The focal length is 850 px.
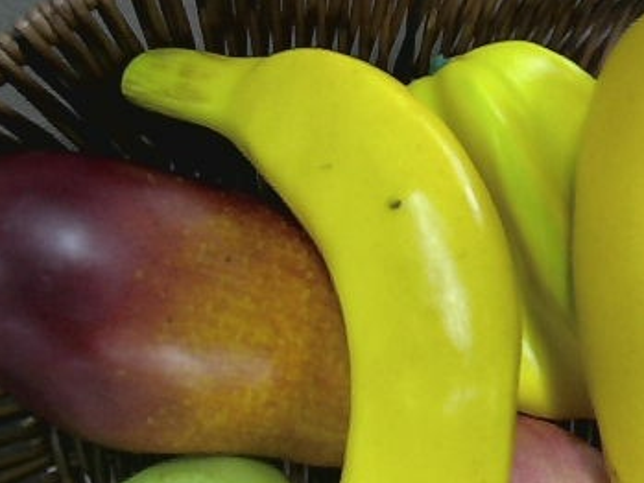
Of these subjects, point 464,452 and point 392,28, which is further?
point 392,28

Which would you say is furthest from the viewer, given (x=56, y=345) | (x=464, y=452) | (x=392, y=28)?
(x=392, y=28)

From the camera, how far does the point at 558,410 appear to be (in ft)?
0.659

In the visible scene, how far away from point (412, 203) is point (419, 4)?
0.260 feet

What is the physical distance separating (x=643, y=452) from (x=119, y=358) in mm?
108

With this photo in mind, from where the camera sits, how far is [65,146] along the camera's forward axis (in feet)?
0.726

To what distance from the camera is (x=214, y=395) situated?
18.3 centimetres

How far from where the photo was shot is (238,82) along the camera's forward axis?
195 millimetres

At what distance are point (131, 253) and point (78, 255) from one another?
1.1 centimetres

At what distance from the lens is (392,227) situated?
164mm

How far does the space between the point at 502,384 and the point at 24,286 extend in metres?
0.098

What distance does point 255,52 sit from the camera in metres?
0.225

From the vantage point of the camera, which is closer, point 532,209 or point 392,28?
point 532,209

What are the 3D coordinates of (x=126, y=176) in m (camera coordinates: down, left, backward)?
(-0.014, 0.043, -0.187)

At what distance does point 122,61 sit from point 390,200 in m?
0.086

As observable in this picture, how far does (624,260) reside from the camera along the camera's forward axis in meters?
0.166

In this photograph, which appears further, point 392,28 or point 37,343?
point 392,28

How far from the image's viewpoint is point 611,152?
0.566 feet

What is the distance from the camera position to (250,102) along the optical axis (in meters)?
0.189

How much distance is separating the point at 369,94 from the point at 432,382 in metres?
0.061

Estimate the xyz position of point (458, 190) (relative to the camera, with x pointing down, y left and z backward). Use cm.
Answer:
(-1.0, -2.7, -16.8)

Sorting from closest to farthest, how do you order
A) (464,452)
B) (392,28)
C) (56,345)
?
(464,452) → (56,345) → (392,28)

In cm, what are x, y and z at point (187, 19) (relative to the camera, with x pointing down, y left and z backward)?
(-5.5, 3.3, -20.9)
